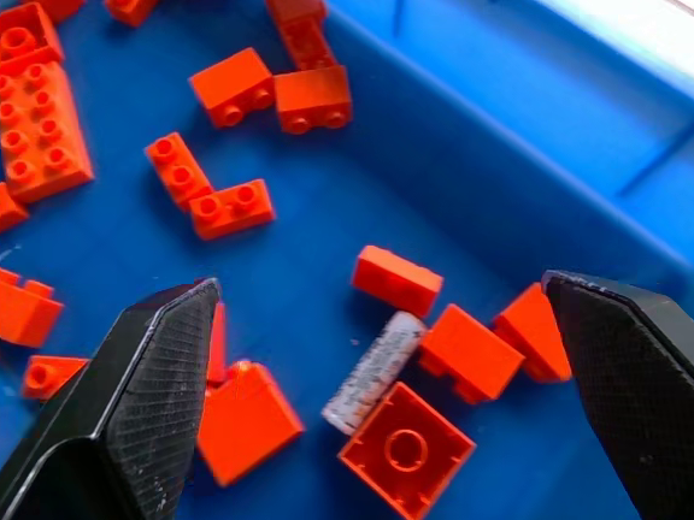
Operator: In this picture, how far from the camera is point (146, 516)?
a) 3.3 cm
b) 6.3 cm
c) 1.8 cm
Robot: b) 6.3 cm
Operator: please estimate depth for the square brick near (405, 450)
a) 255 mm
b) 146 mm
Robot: b) 146 mm
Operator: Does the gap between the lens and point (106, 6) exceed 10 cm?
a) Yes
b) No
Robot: a) Yes
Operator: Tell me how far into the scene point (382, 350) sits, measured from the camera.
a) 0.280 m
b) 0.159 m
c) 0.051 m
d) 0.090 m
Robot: b) 0.159 m
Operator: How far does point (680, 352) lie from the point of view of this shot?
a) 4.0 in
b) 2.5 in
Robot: b) 2.5 in
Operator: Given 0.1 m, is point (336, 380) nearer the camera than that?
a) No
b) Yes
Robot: a) No
